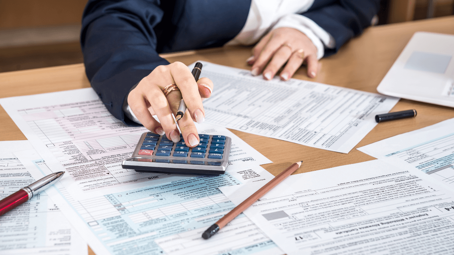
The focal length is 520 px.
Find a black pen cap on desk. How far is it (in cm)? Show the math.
Location: (395, 115)
Opposite edges: (375, 119), (416, 112)
Size in the image = sqrt((416 - 375)**2 + (119 - 112)**2) = 42 px
True size ~ 5.6 cm
Distance = focal length * true size / size in the image = 520 * 5.6 / 42 = 69.3 cm
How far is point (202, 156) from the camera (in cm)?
56.8
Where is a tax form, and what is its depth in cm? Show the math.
Location: (293, 108)
Opposite edges: (205, 99), (376, 123)
Size in the image = sqrt((376 - 205)**2 + (123 - 99)**2) = 173 px
True size ~ 24.4 cm
Distance = focal length * true size / size in the image = 520 * 24.4 / 173 = 73.3 cm
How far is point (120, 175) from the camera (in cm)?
56.9
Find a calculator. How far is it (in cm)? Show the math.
Location: (180, 156)
Opposite edges: (123, 161), (228, 154)
Size in the image = sqrt((228 - 123)**2 + (161 - 154)**2) = 105 px
True size ~ 11.6 cm
Distance = focal length * true size / size in the image = 520 * 11.6 / 105 = 57.4 cm
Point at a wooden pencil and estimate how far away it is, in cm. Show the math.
Location: (250, 201)
Opposite edges: (202, 237), (301, 161)
Size in the image = sqrt((301 - 202)**2 + (237 - 161)**2) = 125 px
True size ~ 12.6 cm
Distance = focal length * true size / size in the image = 520 * 12.6 / 125 = 52.4 cm
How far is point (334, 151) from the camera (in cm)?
62.2
